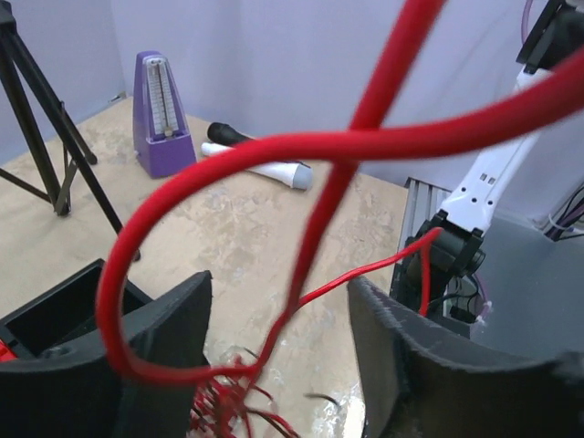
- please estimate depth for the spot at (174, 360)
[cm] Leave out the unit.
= 10.6
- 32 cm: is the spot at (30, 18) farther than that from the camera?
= Yes
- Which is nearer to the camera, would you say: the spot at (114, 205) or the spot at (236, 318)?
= spot at (236, 318)
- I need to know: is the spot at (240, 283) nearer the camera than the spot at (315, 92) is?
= Yes
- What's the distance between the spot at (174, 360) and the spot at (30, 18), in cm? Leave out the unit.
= 79.6
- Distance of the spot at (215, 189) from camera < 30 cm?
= No
